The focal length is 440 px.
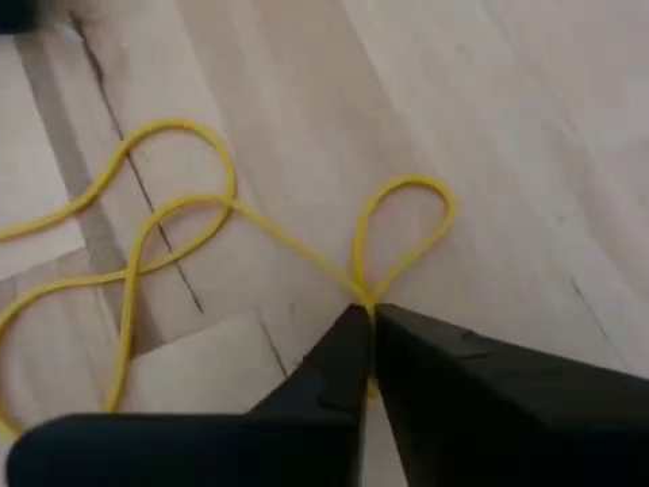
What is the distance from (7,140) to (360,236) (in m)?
0.10

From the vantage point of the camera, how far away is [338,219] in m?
0.11

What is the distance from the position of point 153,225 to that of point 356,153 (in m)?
0.06

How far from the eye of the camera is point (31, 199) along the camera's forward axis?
0.11 meters

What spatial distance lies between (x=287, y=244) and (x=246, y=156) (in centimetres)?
2.6

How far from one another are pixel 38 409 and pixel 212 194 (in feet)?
0.22

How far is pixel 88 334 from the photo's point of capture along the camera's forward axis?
10.7 cm

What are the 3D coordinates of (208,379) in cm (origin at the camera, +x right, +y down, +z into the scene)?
(-2.8, 3.3, 10.7)

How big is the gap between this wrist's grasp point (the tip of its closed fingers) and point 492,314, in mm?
31

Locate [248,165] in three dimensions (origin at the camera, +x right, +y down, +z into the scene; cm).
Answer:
(-2.0, -2.0, 11.4)

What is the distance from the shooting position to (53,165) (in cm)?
11.3

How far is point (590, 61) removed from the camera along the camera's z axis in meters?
0.12

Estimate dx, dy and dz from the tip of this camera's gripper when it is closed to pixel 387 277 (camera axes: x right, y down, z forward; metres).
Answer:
(0.005, -0.011, 0.002)

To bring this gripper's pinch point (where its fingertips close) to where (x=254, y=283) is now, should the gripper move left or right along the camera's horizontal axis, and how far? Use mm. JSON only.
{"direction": "left", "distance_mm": 29}

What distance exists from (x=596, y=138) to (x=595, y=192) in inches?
0.59

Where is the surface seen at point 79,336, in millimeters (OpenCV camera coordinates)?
(-60, 23, 107)

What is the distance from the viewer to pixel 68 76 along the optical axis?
116 mm

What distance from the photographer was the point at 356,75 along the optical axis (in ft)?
0.39

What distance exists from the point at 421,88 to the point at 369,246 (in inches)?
1.79

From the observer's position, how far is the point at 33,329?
0.11 m

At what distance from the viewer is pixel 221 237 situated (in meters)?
0.11
